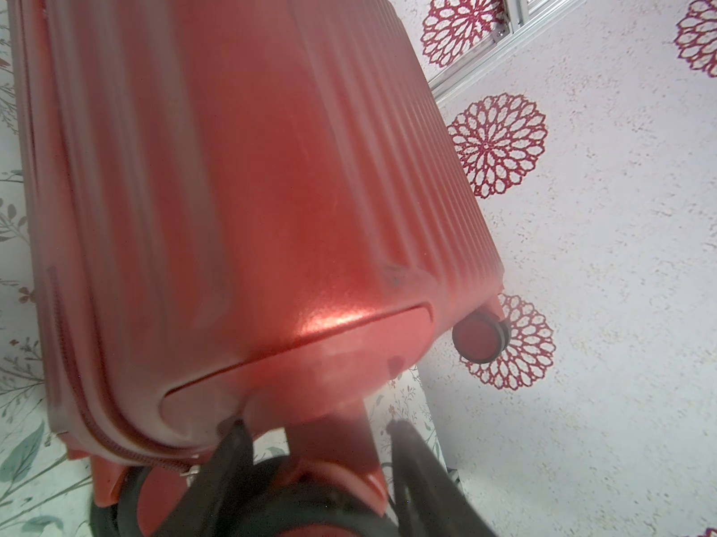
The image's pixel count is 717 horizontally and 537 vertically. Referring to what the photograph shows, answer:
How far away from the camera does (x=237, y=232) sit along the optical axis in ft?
0.255

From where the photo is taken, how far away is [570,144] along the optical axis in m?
0.581

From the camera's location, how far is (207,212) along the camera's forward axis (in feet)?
0.262

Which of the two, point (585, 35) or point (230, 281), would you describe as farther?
point (585, 35)

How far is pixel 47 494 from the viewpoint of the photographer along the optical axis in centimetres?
16.9

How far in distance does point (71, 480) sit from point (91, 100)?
0.734 ft

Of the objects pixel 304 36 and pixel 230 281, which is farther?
pixel 304 36

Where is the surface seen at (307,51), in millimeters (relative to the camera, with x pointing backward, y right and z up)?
(-115, -20, 79)

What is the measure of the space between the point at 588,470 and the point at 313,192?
0.665m

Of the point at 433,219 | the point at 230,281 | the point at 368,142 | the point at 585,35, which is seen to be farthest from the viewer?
the point at 585,35

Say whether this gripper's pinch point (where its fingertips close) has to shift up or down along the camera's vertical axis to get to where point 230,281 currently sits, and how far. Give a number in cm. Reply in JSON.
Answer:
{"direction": "up", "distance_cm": 4.7}

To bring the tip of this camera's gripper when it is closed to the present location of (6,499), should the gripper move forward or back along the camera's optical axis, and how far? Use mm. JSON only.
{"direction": "forward", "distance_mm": 60}

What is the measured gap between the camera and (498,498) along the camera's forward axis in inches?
23.21

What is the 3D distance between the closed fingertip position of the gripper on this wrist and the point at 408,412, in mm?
483

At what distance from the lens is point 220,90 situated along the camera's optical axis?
86mm

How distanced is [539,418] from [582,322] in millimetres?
174

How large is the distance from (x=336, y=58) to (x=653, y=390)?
0.631 metres

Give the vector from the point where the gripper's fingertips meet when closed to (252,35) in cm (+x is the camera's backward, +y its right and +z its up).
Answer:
(-0.1, -2.6, 12.2)

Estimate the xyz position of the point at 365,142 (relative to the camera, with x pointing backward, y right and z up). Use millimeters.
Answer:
(-132, 2, 52)

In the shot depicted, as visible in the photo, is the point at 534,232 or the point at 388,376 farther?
the point at 534,232

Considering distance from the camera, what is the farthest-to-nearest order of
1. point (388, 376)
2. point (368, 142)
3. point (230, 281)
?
point (368, 142) → point (388, 376) → point (230, 281)

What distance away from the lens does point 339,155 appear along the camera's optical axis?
0.352 feet

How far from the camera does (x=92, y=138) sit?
0.317 feet

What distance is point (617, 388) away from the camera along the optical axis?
518mm

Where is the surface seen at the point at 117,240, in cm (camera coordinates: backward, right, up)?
(-8.8, -7.6, 0.8)

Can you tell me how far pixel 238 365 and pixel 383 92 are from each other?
173mm

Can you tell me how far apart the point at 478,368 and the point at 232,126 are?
65.0 cm
